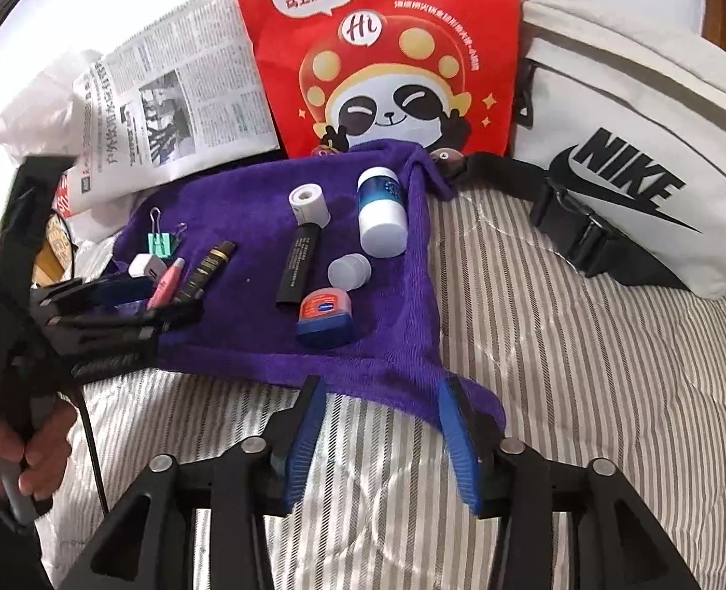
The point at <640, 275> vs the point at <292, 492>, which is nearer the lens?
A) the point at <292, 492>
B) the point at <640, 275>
A) the point at <292, 492>
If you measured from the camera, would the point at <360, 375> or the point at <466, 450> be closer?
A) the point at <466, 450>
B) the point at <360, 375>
A) the point at <466, 450>
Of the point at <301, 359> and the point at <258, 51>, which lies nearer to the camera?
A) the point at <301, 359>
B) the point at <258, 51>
A) the point at <301, 359>
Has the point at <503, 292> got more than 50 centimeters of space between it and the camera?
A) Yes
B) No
B) No
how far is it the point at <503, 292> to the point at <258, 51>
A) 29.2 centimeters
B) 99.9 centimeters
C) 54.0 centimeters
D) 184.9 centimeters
A) 29.2 centimeters
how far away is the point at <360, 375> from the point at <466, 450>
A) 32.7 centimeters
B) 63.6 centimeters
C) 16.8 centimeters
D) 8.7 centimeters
D) 8.7 centimeters
